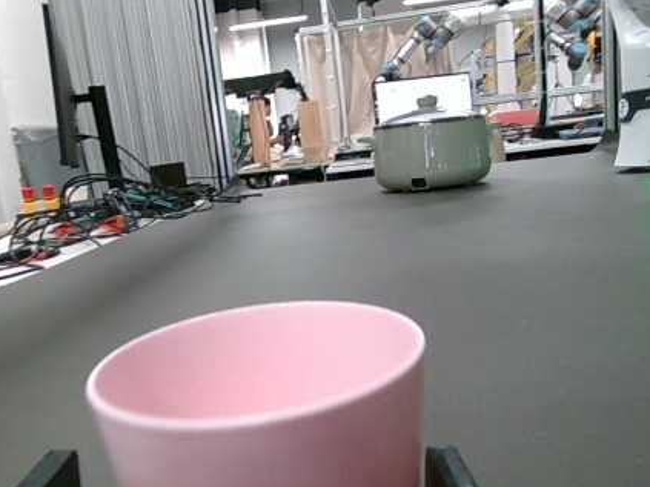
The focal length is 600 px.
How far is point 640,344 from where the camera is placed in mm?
326

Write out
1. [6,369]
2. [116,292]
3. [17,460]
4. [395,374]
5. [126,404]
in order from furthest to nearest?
[116,292] > [6,369] > [17,460] > [126,404] > [395,374]

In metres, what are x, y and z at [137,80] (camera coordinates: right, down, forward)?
(-0.950, -0.822, 2.988)

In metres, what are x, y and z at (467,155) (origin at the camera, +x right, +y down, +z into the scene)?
(0.286, -0.175, 1.222)

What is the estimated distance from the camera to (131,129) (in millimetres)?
3040

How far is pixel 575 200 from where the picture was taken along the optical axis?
872 millimetres

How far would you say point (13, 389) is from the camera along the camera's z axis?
1.166 feet

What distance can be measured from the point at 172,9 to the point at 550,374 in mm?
3003

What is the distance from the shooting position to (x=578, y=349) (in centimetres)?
33.0

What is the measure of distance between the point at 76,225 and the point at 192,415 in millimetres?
1219

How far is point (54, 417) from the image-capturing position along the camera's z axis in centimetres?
30.9

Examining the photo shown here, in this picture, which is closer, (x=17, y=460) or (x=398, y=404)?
(x=398, y=404)

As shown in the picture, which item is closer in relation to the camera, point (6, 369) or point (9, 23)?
point (6, 369)

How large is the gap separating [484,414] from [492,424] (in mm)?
10

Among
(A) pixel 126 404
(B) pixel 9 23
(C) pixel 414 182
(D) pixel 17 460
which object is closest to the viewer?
(A) pixel 126 404

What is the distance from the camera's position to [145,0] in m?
2.92

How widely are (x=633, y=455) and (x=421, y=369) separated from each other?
143 millimetres

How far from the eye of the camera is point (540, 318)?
15.20 inches

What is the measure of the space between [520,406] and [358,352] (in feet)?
0.47

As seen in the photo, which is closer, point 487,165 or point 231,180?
point 487,165

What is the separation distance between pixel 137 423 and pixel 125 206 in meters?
1.33

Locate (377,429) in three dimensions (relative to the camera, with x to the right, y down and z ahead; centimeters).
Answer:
(1.0, 3.5, 11.3)

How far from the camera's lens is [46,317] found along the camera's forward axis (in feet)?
1.75
